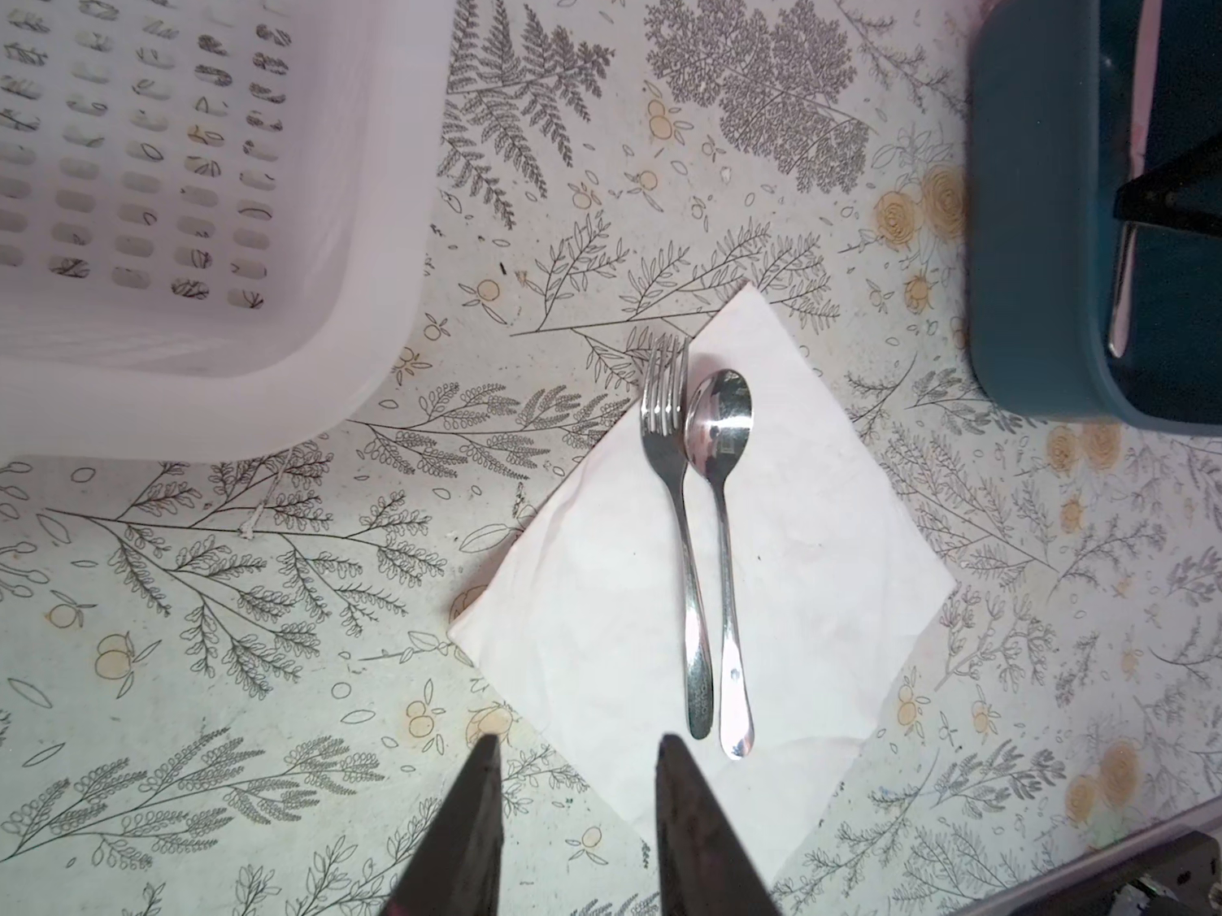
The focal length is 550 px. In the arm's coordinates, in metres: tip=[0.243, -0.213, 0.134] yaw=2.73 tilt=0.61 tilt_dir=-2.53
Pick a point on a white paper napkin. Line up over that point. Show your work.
White paper napkin: pixel (569, 633)
Where the gripper would land: (468, 615)
Offset right in the image ~ 0.041 m
Offset up in the image ~ -0.011 m
Image right, in the arm's axes = (cos(yaw), sin(yaw)) = (cos(2.73), sin(2.73)) = (-0.916, 0.400)
Image up, in the arm's axes = (-sin(yaw), cos(yaw)) = (-0.400, -0.916)
Move = offset right * image right + offset up * image up = 0.041 * (-0.916, 0.400) + (-0.011) * (-0.400, -0.916) = (-0.033, 0.026) m
New position = tip + move = (0.243, -0.213) + (-0.033, 0.026) = (0.210, -0.187) m
Distance to move = sqrt((-0.033)**2 + 0.026**2) = 0.042 m
Lined up already (within 0.02 m)? 0.042 >= 0.02, so no
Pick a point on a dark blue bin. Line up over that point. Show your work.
Dark blue bin: pixel (1187, 382)
Where the gripper would land: (468, 615)
Offset right in the image ~ 0.413 m
Offset up in the image ~ 0.101 m
Image right, in the arm's axes = (cos(yaw), sin(yaw)) = (cos(2.73), sin(2.73)) = (-0.916, 0.400)
Image up, in the arm's axes = (-sin(yaw), cos(yaw)) = (-0.400, -0.916)
Move = offset right * image right + offset up * image up = 0.413 * (-0.916, 0.400) + 0.101 * (-0.400, -0.916) = (-0.419, 0.073) m
New position = tip + move = (0.243, -0.213) + (-0.419, 0.073) = (-0.176, -0.140) m
Distance to move = sqrt((-0.419)**2 + 0.073**2) = 0.425 m
Lined up already (within 0.02 m)? 0.425 >= 0.02, so no
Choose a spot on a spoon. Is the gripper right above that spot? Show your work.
Spoon: pixel (721, 402)
Where the gripper would land: (468, 615)
Offset right in the image ~ 0.104 m
Offset up in the image ~ 0.077 m
Image right, in the arm's axes = (cos(yaw), sin(yaw)) = (cos(2.73), sin(2.73)) = (-0.916, 0.400)
Image up, in the arm's axes = (-sin(yaw), cos(yaw)) = (-0.400, -0.916)
Move = offset right * image right + offset up * image up = 0.104 * (-0.916, 0.400) + 0.077 * (-0.400, -0.916) = (-0.126, -0.029) m
New position = tip + move = (0.243, -0.213) + (-0.126, -0.029) = (0.117, -0.242) m
Distance to move = sqrt((-0.126)**2 + (-0.029)**2) = 0.129 m
Lined up (within 0.02 m)? 0.129 >= 0.02, so no
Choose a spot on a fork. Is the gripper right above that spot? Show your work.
Fork: pixel (667, 358)
Where the gripper would land: (468, 615)
Offset right in the image ~ 0.087 m
Offset up in the image ~ 0.097 m
Image right, in the arm's axes = (cos(yaw), sin(yaw)) = (cos(2.73), sin(2.73)) = (-0.916, 0.400)
Image up, in the arm's axes = (-sin(yaw), cos(yaw)) = (-0.400, -0.916)
Move = offset right * image right + offset up * image up = 0.087 * (-0.916, 0.400) + 0.097 * (-0.400, -0.916) = (-0.118, -0.054) m
New position = tip + move = (0.243, -0.213) + (-0.118, -0.054) = (0.125, -0.267) m
Distance to move = sqrt((-0.118)**2 + (-0.054)**2) = 0.130 m
Lined up (within 0.02 m)? 0.130 >= 0.02, so no
